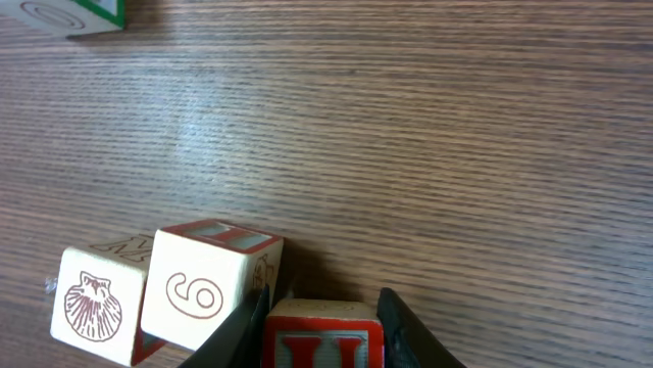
further back: the point at <382, 346> or the point at <517, 304>:
point at <517, 304>
the point at <247, 86> camera range (millimetres):
119
shallower of the point at <456, 86> and the point at <77, 177>:
point at <456, 86>
camera-to-point at <415, 53> distance (millimetres):
107
depth of the point at <617, 256> (millimetres):
95
point-to-point distance the point at <517, 304>–the point at <247, 86> (millimetres):
114
